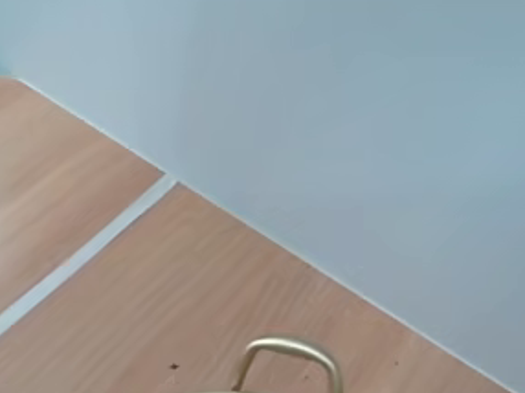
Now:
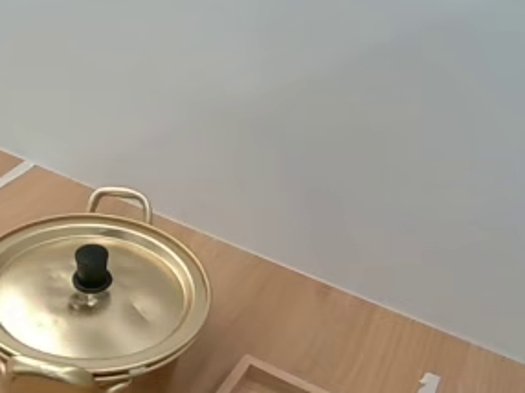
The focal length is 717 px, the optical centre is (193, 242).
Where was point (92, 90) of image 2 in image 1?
[267, 112]
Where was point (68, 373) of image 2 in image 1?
out of view
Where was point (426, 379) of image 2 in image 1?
out of view
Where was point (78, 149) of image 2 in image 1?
[242, 180]
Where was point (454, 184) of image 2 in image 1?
out of view
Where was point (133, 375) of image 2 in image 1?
out of view
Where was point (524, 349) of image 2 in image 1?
out of view
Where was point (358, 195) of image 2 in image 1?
out of view
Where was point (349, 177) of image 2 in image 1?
out of view
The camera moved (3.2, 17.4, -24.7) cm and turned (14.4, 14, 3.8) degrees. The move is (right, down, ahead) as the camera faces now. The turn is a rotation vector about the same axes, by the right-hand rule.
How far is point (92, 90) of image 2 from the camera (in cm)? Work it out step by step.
Same point in image 1: (267, 112)
Lens distortion: small
With the camera's turn undone = (267, 112) rotated by (-14.4, -14, -3.8) degrees = (88, 296)
Disparity in y = 296 − 90 = 206 px
Pixels from centre = 296 − 242 = 54 px
Depth = (focal length × move down − pixels from centre × move ahead) ÷ disparity = (717 × 17.4 − 54 × (-24.7)) ÷ 206 = (12475.8 − (-1333.8)) ÷ 206 = 13809.6 ÷ 206 = 67.0 cm
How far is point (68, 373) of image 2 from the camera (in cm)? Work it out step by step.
Same point in image 1: out of view, so can't triangulate
Depth by eye ≈ 41.2 cm
